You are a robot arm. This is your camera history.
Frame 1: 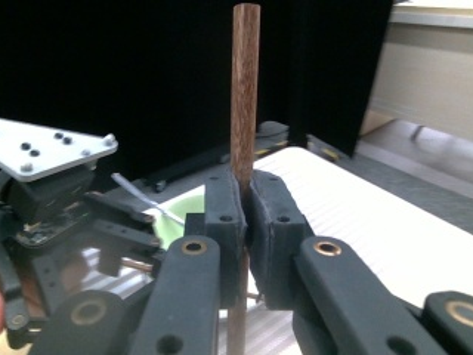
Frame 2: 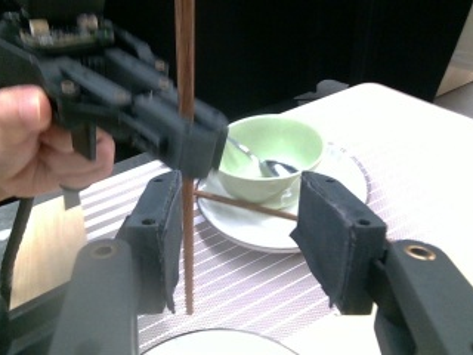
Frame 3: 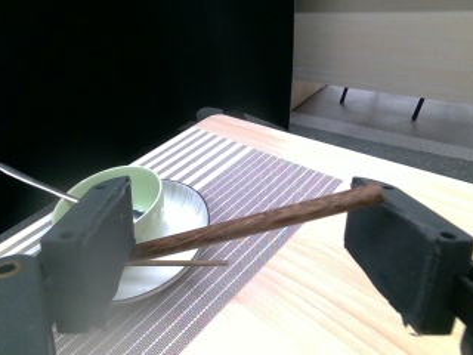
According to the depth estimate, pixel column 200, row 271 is 33.6 cm from the camera.
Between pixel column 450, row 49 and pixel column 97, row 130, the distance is 141.9 cm.
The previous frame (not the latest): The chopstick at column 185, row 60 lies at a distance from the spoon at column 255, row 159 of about 25.3 cm.
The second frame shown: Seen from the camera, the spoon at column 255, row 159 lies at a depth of 37.3 cm.
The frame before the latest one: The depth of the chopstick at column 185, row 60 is 12.4 cm.
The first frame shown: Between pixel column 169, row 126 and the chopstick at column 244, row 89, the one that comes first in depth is the chopstick at column 244, row 89.
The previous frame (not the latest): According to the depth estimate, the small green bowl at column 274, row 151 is 38.2 cm from the camera.
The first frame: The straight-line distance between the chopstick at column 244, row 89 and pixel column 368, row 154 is 188.6 cm.
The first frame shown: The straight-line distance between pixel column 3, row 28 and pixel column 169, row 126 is 69.7 cm.
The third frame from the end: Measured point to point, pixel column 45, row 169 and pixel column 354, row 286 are 16.6 cm apart.
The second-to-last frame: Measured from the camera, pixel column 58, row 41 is 15.0 cm away.
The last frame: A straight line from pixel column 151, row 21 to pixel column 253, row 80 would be 52.3 cm long.
